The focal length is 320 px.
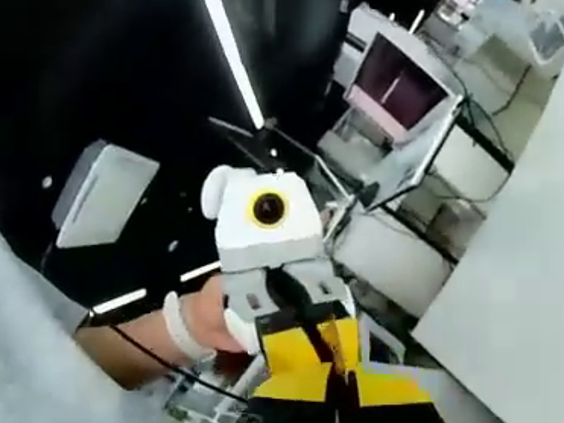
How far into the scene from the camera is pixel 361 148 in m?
6.014

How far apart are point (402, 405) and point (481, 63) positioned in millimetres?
3693

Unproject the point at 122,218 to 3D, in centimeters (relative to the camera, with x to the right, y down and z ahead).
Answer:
(-163.5, 5.7, 298.7)

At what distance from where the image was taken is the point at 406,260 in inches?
63.54

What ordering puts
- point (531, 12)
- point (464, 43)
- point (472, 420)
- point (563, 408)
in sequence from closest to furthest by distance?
1. point (563, 408)
2. point (472, 420)
3. point (531, 12)
4. point (464, 43)

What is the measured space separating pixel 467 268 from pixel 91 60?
2418mm

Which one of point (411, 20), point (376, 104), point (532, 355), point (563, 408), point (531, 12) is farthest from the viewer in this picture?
point (411, 20)

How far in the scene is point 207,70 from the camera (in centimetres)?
289.8

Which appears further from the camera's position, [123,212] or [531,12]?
[123,212]

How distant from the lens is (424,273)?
1.597 meters

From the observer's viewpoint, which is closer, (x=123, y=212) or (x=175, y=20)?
(x=175, y=20)

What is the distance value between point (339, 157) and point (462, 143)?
4.576 meters

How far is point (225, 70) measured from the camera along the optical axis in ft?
10.157

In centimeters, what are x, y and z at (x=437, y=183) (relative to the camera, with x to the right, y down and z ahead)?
(94.8, -18.0, 181.4)

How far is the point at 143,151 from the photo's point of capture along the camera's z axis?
9.747 feet

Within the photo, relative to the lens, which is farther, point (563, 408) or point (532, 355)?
point (532, 355)

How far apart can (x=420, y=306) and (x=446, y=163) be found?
0.855 metres

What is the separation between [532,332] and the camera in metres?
0.209

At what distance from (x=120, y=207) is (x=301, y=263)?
3076mm

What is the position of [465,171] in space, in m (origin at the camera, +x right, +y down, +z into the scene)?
(1.089, -0.252, 1.689)

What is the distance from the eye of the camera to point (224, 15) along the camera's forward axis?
2.050 meters

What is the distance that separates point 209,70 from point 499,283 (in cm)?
315.8

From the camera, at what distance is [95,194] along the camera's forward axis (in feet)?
7.874
